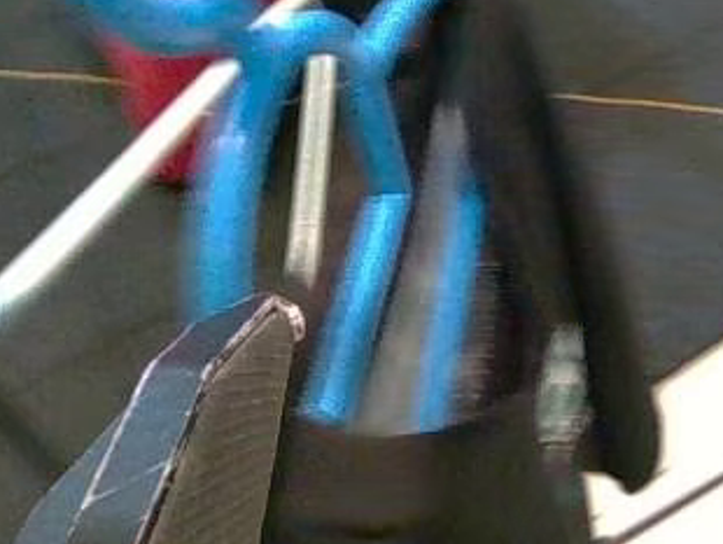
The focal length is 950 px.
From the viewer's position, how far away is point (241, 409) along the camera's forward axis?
0.303 ft

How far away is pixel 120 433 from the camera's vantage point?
85 millimetres

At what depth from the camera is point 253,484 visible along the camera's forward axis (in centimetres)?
9.5

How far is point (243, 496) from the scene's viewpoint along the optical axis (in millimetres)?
92

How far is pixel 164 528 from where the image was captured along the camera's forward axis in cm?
7.6
